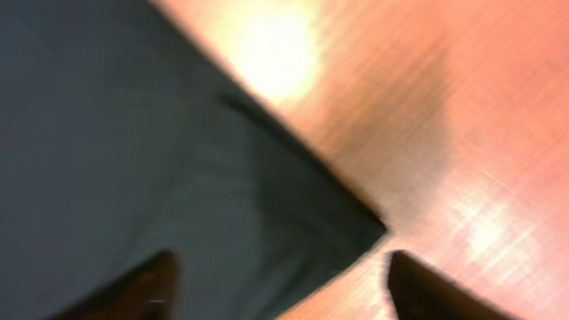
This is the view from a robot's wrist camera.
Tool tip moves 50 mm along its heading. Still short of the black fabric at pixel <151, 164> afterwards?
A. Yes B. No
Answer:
A
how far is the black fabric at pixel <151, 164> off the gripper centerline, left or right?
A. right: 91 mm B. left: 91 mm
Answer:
B
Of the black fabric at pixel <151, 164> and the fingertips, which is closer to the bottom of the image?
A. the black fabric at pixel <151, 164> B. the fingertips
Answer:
B
